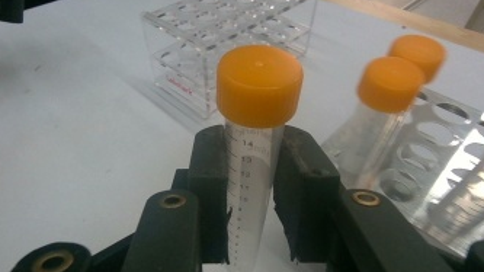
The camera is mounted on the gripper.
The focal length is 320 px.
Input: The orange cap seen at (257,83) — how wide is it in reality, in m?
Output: 0.019 m
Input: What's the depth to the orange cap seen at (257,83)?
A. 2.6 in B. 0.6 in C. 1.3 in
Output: A.
